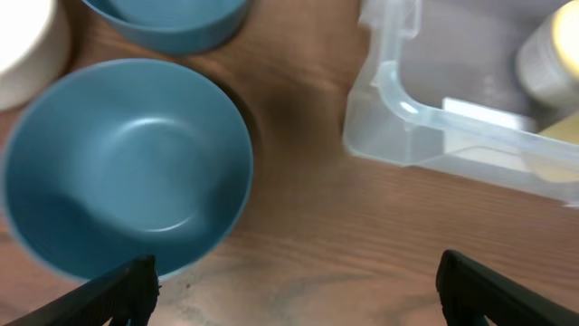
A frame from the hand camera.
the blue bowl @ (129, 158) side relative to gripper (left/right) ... Left.
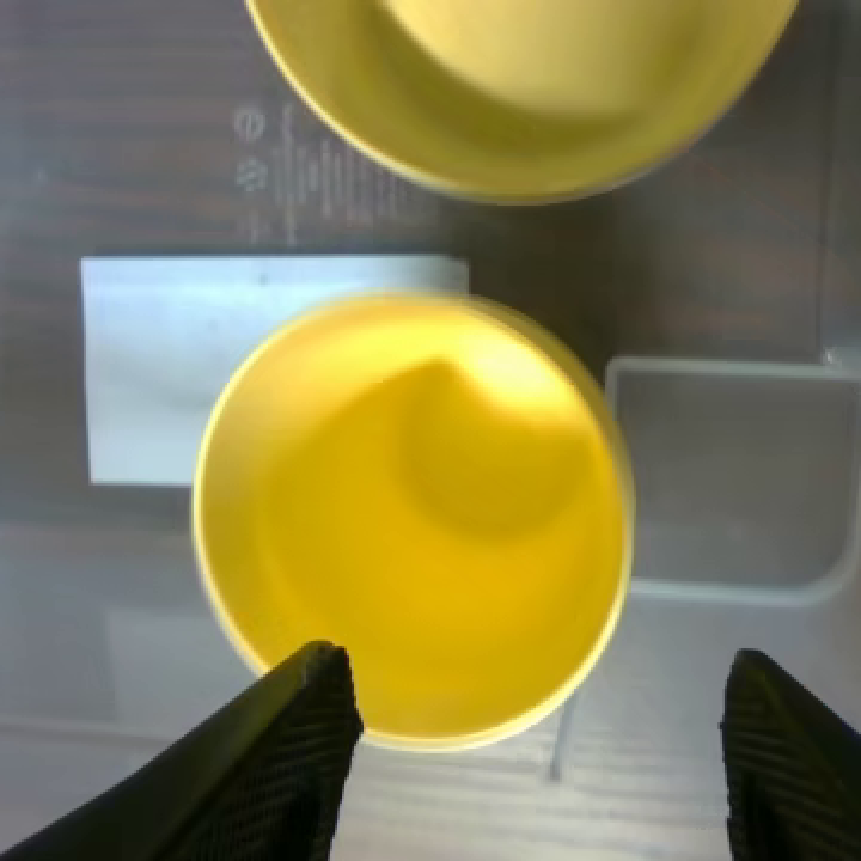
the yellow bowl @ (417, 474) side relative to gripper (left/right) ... Left.
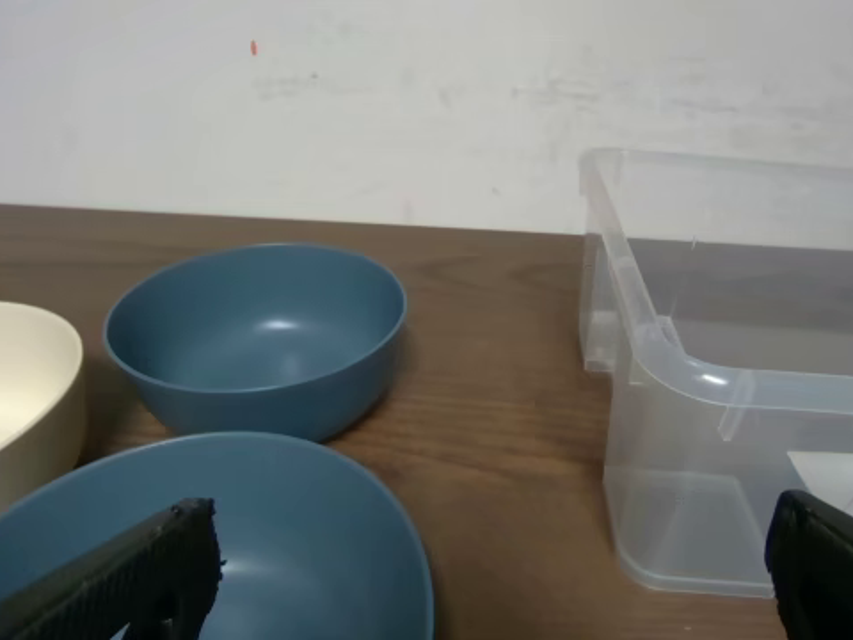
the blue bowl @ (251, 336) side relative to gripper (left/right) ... Left.
